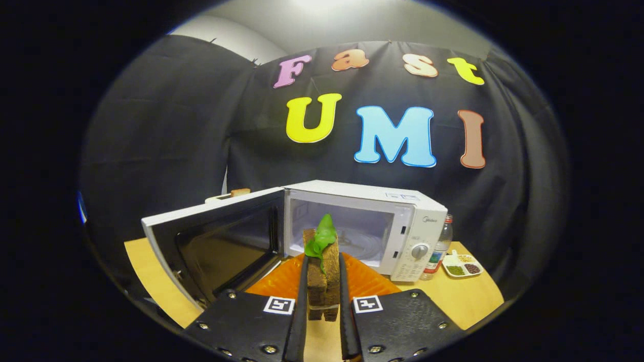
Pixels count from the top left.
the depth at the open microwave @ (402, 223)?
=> 31.9 cm
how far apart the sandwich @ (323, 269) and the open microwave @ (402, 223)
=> 26.8 cm
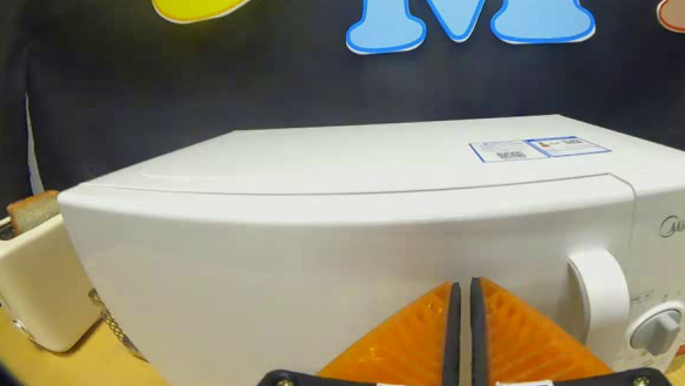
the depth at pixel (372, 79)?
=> 49.6 cm
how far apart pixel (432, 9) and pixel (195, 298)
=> 46.2 cm
